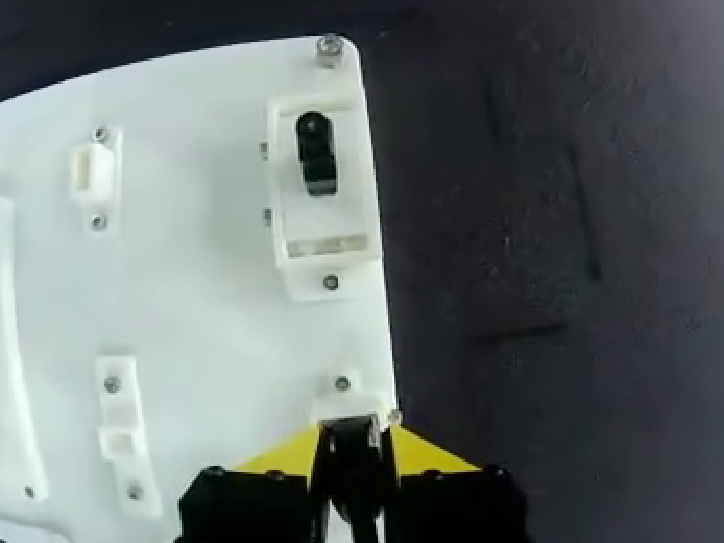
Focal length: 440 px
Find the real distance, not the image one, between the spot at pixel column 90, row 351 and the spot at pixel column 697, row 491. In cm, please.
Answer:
28.2
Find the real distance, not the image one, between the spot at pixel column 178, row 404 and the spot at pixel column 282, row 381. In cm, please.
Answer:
3.7
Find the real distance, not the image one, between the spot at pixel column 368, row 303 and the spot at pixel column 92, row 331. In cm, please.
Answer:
9.6
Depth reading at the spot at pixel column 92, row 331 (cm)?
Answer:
13.2
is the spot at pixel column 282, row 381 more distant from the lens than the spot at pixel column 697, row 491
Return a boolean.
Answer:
false
